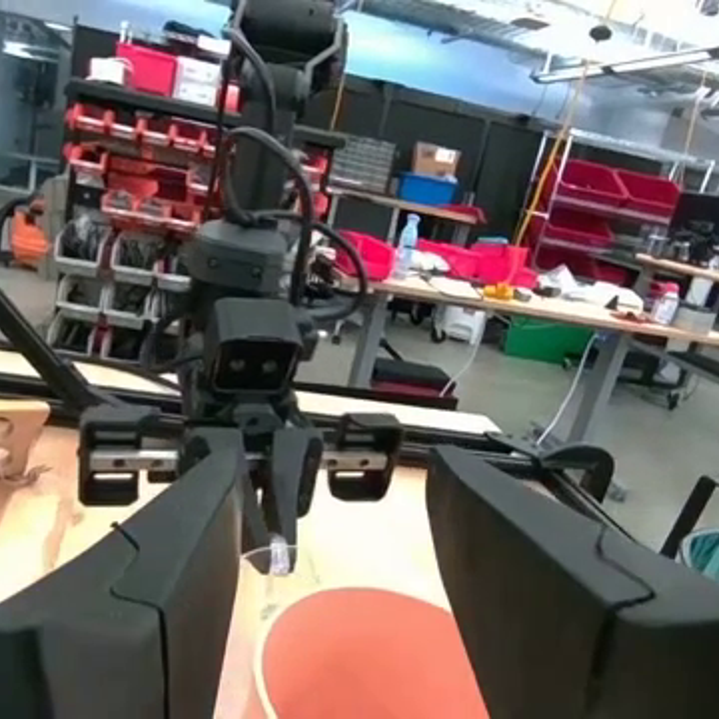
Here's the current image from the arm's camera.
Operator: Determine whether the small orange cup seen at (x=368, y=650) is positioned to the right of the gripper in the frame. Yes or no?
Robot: Yes.
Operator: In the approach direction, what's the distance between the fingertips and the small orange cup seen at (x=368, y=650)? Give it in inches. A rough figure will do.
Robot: 2 in.
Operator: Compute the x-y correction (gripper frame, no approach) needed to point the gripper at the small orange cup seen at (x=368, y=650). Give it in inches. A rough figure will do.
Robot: 1 in right, 4 in down.
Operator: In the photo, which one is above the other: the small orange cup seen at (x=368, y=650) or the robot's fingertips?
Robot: The robot's fingertips.
